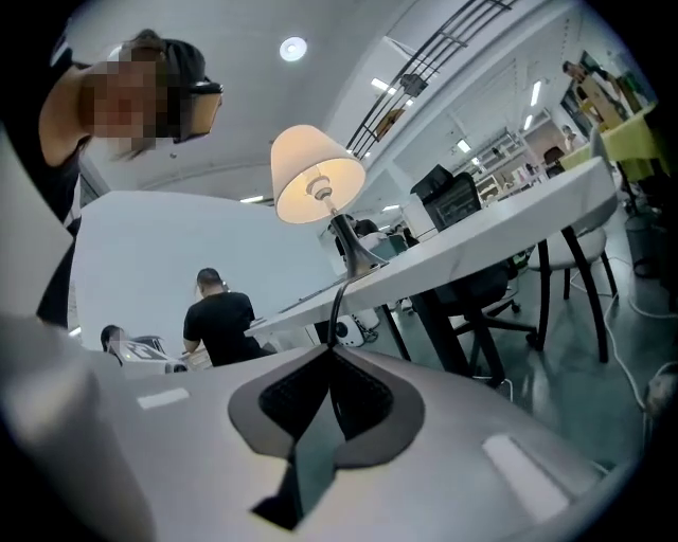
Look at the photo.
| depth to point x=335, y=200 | 0.4 m |
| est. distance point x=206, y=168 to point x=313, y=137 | 5.2 m |
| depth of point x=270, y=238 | 2.0 m |
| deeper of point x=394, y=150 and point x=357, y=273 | Point x=394, y=150 |
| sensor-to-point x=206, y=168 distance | 3.2 m |
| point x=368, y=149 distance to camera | 3.1 m |
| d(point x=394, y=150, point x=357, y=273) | 3.3 m |
